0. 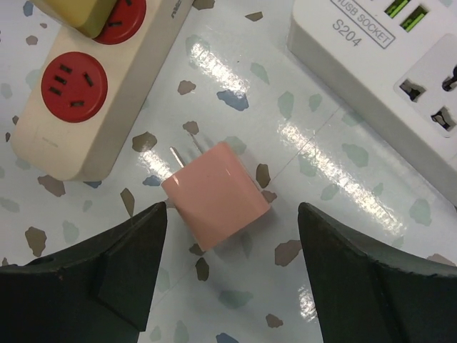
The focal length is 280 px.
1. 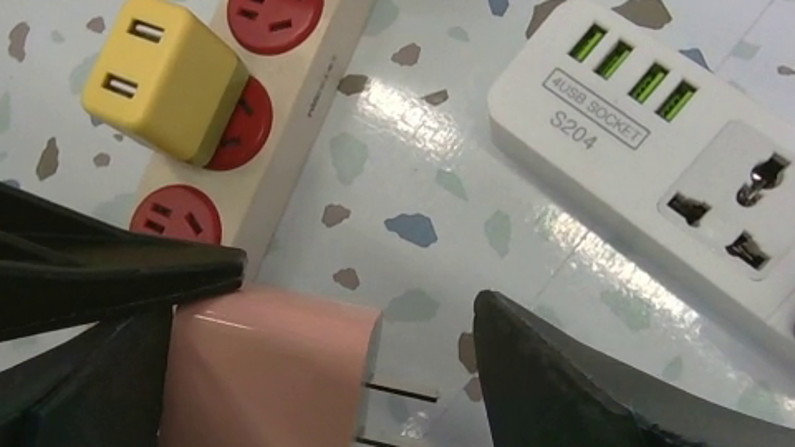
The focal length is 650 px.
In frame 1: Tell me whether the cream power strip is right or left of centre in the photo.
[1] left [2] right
[2] right

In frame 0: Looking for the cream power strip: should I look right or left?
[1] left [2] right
[1] left

